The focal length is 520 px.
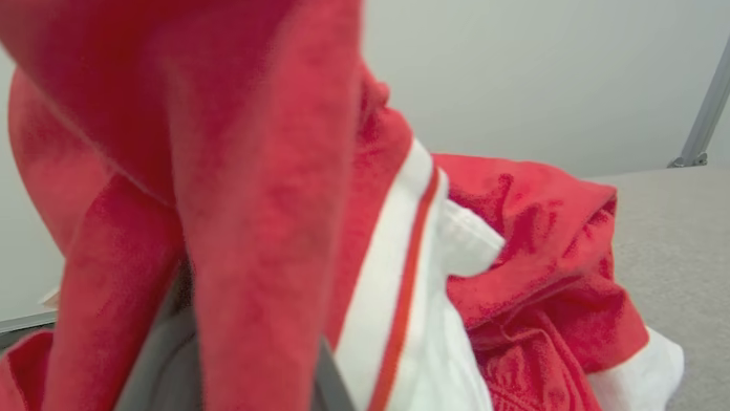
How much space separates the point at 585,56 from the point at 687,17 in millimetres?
245

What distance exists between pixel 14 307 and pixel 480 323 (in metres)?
0.69

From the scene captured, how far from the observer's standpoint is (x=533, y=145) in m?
1.03

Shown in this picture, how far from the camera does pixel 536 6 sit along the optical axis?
88.6 centimetres

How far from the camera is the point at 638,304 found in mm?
389

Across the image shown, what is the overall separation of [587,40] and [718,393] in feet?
2.57

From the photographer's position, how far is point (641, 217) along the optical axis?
0.52 m

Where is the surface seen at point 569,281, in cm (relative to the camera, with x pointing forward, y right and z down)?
(25.1, 8.7, 3.4)

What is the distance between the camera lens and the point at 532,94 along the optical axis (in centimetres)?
97.0

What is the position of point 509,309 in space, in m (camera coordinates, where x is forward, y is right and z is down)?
(0.246, 0.061, 0.046)

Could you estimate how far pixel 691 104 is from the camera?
4.005 ft

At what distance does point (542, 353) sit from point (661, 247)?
0.27 m

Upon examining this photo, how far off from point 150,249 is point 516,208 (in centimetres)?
20.8

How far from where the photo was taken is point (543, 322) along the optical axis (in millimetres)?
256

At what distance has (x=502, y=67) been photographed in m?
0.91

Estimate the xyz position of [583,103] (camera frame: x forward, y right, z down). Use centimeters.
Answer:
(104.9, 38.8, -18.7)

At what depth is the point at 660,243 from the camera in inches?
18.77

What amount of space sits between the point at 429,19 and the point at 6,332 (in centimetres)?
80.2
